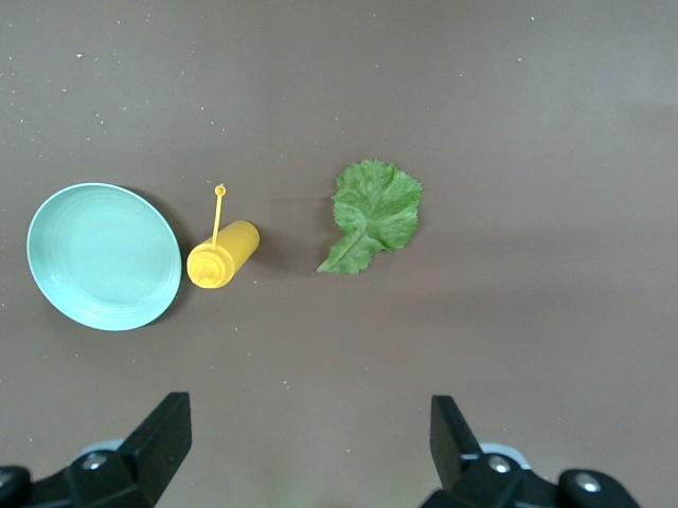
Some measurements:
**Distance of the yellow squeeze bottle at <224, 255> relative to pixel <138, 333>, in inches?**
10.5 inches

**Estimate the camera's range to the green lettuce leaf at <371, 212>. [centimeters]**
52.8 centimeters

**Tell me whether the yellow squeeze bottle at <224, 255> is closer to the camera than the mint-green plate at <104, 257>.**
yes

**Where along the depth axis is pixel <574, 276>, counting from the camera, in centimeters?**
56.3 centimeters

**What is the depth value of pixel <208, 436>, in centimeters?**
62.2 centimeters

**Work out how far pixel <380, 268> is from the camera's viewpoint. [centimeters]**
55.8 centimeters

